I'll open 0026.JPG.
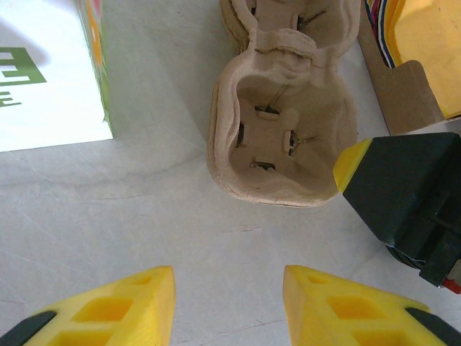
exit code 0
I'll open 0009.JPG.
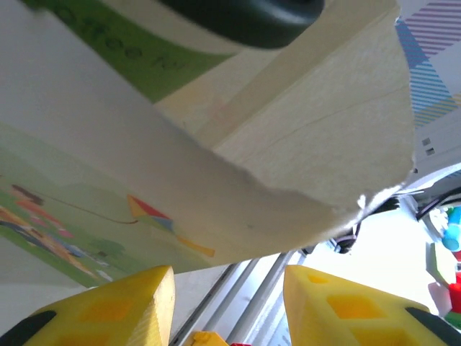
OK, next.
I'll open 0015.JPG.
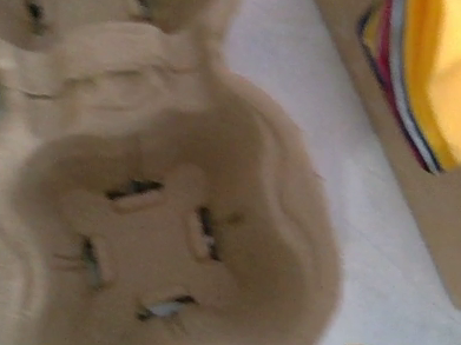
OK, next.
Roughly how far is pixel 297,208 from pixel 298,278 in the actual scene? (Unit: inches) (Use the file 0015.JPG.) Roughly 0.9 inches.
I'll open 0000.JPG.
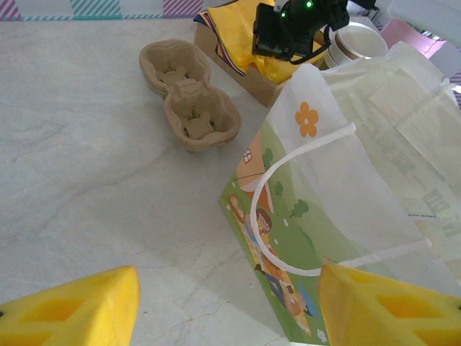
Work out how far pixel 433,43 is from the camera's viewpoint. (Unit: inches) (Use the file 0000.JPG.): Roughly 19.1 inches.
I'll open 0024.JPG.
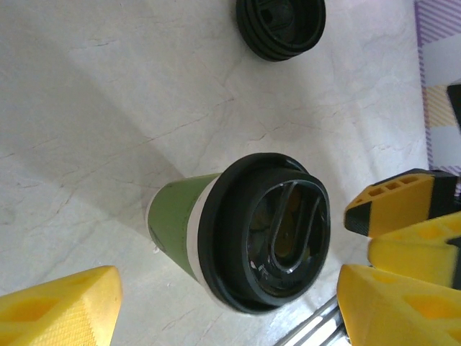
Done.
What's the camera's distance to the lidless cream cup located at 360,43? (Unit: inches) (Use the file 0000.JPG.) Roughly 17.6 inches.
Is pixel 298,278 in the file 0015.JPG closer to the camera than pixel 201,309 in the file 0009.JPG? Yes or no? Yes.
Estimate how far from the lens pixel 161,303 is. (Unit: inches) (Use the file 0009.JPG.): Roughly 3.0 inches.
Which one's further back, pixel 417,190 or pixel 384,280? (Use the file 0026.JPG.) Pixel 384,280.
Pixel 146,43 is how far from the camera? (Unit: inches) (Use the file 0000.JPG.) Roughly 21.3 inches.
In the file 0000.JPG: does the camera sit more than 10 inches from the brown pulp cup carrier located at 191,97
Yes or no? Yes.
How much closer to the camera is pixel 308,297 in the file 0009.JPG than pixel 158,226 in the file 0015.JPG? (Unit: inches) 4.2 inches.
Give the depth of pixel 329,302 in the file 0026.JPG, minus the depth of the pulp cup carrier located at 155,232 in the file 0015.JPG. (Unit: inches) -4.2 inches.
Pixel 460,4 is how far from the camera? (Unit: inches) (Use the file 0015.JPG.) Roughly 8.2 inches.
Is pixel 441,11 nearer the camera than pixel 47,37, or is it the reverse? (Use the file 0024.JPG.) Pixel 47,37.
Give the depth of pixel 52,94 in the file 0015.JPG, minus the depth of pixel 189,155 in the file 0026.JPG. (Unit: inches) -3.6 inches.
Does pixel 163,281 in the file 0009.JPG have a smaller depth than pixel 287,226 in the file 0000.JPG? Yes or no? Yes.
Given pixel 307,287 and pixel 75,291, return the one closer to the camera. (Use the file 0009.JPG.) Pixel 307,287.
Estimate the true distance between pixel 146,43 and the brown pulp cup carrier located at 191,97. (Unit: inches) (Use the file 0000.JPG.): Roughly 7.7 inches.
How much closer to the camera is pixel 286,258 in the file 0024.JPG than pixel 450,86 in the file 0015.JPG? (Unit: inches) 2.5 inches.
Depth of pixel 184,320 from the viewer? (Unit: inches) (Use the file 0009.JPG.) Roughly 11.2 inches.
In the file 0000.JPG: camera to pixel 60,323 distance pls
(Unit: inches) Roughly 2.3 inches.
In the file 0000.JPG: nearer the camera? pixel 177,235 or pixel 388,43 Pixel 177,235.
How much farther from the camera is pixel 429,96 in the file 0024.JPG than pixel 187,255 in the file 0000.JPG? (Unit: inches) 9.2 inches.
